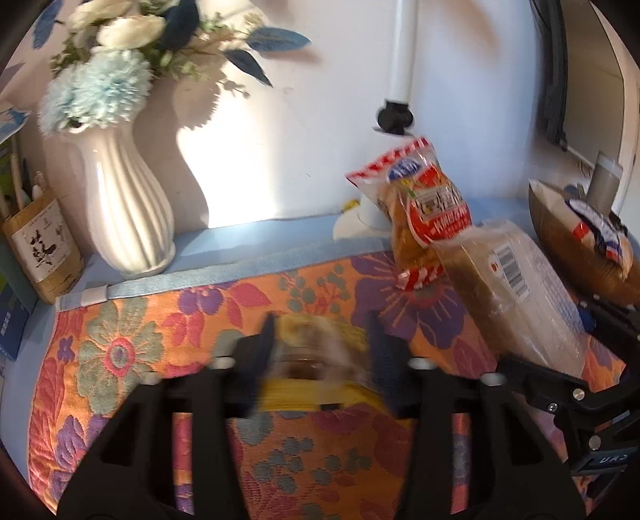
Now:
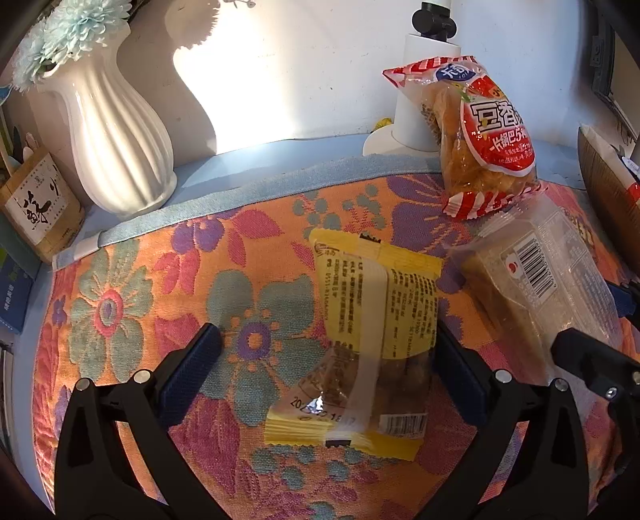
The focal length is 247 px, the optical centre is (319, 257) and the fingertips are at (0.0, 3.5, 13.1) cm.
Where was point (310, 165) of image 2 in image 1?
[290, 247]
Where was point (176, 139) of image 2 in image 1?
[176, 210]
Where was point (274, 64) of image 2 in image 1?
[262, 153]
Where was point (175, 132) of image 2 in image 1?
[175, 204]
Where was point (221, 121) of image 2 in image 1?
[214, 198]
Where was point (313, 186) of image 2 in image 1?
[294, 266]
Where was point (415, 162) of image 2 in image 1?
[374, 243]
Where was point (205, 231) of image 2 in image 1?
[208, 297]
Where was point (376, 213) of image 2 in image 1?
[342, 287]
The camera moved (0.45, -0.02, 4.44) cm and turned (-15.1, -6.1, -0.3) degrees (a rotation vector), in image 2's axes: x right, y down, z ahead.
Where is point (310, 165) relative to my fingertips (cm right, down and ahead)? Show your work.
Same point in image 1: (290, 247)
Lens distortion: too large to triangulate
Estimated depth ≈ 20.6 cm
Right of the camera ≈ -0.8 cm
Down from the camera ≈ -8.1 cm
From the fingertips = (right, down, depth) − fingertips = (-0.8, -8.1, 20.6) − (0.0, 3.5, 13.1) = (-0.8, -11.6, 7.5) cm
Between the fingers? no
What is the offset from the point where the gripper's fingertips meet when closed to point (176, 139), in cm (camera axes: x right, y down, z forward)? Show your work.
Same point in image 1: (176, 210)
Lens distortion: too large to triangulate
Estimated depth ≈ 20.7 cm
Right of the camera ≈ -15.1 cm
Down from the camera ≈ -12.5 cm
From the fingertips = (right, down, depth) − fingertips = (-15.1, -12.5, 20.7) − (0.0, 3.5, 13.1) = (-15.1, -16.0, 7.6) cm
Between the fingers? no
